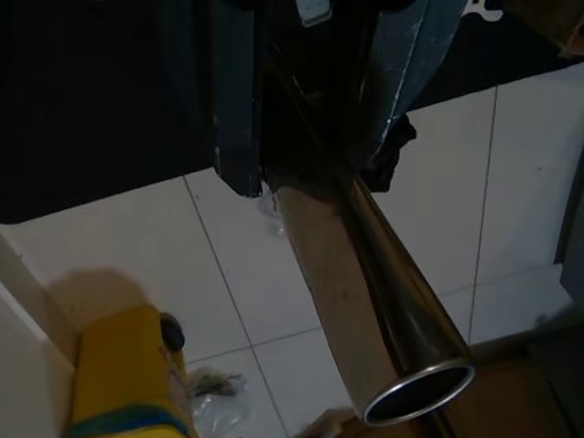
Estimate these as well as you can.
measured depth of the surface at (115, 364) - 903 millimetres.
the surface at (71, 422) distance to camera - 863 millimetres.
est. distance the surface at (115, 364) to the surface at (76, 273) - 172 millimetres.
3D distance between the surface at (542, 98) and the surface at (213, 214) - 550 millimetres.
the surface at (534, 132) z-depth - 925 millimetres.
lens-to-surface at (174, 358) distance - 993 millimetres.
the surface at (542, 98) distance to camera - 887 millimetres.
